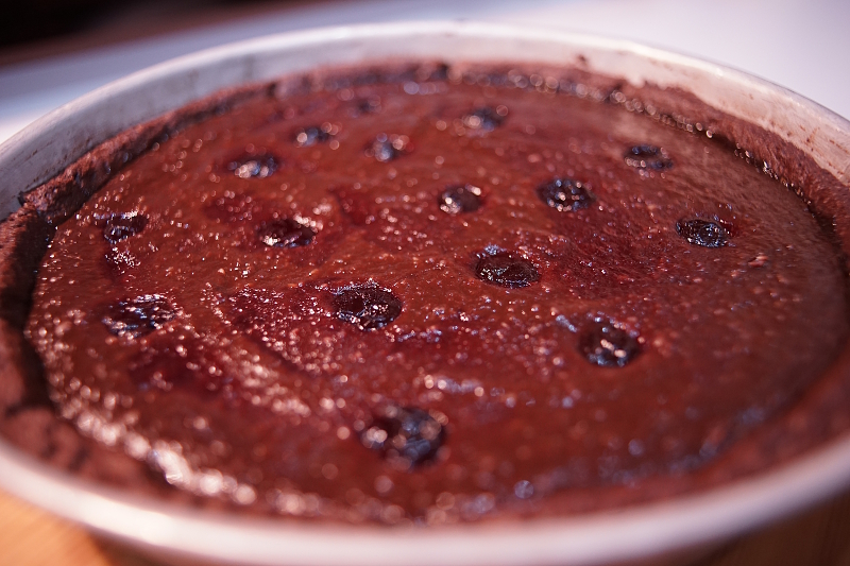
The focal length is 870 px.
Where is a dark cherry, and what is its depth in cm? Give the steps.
Position in the image: (405, 434)
Endpoints: (362, 432), (444, 438)
Apparent size = sqrt((444 - 362)^2 + (438 - 432)^2) = 82 px
Physical size: about 1.9 cm
Distance = focal length * physical size / apparent size = 870 * 1.9 / 82 = 20.2 cm
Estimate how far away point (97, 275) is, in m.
0.254
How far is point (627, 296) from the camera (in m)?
0.237
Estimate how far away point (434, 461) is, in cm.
19.7
